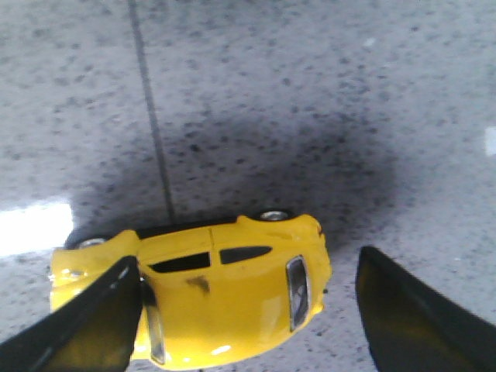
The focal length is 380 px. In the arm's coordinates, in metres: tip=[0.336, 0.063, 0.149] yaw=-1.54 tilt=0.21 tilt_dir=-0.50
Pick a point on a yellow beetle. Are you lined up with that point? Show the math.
Yellow beetle: at (231, 288)
Spot straight below the gripper: (255, 281)
Error right in the picture ≈ -0.007 m
Error up in the picture ≈ 0.000 m
Picture right, in the arm's axes = (cos(yaw), sin(yaw)) = (cos(-1.54), sin(-1.54)) = (0.031, -1.000)
Picture up, in the arm's axes = (-sin(yaw), cos(yaw)) = (1.000, 0.031)
Move = error right × picture right + error up × picture up = -0.007 × (0.031, -1.000) + 0.000 × (1.000, 0.031) = (0.000, 0.007) m
New position = tip + move = (0.336, 0.063) + (0.000, 0.007) = (0.336, 0.070) m
Distance to move = √(0.000² + 0.007²) = 0.007 m
Lined up (within 0.02 m)? 0.007 < 0.02, so yes
